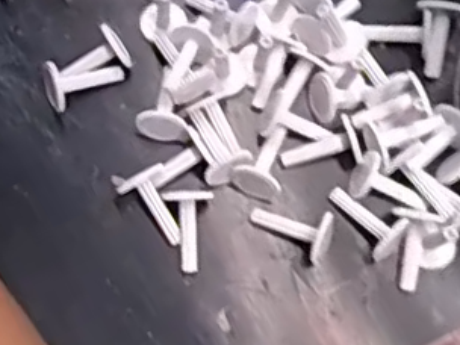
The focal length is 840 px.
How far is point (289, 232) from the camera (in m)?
0.33
